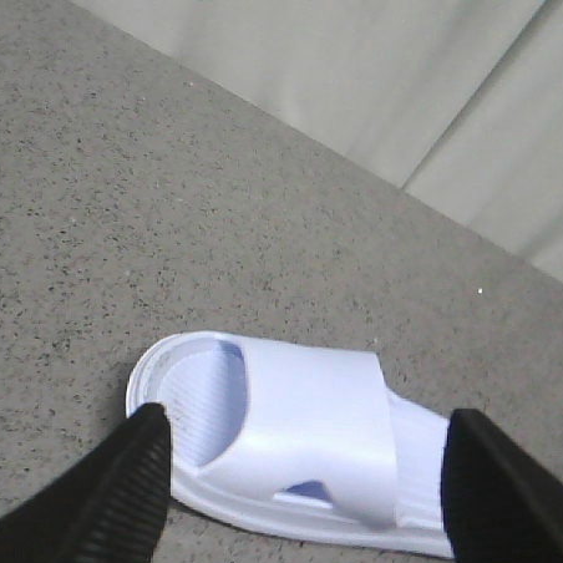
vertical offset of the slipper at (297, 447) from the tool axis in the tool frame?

Down 9.9 centimetres.

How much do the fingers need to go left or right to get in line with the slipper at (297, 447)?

Left 0.5 centimetres.

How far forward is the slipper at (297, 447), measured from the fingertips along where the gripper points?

13.6 centimetres.

